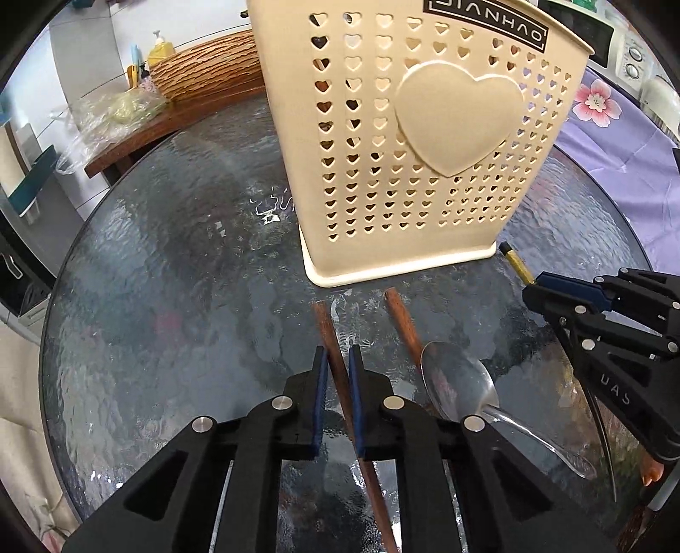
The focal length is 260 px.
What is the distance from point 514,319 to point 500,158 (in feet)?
0.325

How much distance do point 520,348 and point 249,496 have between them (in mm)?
156

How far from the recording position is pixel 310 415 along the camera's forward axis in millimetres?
77

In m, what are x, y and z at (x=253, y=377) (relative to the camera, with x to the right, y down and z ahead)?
(-0.046, 0.048, 0.127)

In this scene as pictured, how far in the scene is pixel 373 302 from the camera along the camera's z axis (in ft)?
0.486

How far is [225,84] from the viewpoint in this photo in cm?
42.2

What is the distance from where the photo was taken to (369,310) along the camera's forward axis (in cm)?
14.6

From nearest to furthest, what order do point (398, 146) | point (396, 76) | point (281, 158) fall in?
point (396, 76) → point (398, 146) → point (281, 158)

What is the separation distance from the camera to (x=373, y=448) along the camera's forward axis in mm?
65

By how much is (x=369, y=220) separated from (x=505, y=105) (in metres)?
0.080

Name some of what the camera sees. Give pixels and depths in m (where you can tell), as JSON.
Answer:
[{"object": "shiny metal spoon", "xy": [457, 383]}, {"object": "utensil holder", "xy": [407, 141], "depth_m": 0.080}, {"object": "reddish-brown wooden chopstick", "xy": [324, 323], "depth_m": 0.142}]

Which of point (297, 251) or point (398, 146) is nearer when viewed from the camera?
point (398, 146)

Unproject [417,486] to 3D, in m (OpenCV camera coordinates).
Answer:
(0.018, 0.047, 0.045)

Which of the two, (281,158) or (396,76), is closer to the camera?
(396,76)

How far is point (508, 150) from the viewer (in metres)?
0.086

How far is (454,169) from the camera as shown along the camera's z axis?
0.093m

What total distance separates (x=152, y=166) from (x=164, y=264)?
216 millimetres

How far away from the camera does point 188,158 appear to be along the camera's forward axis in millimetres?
263
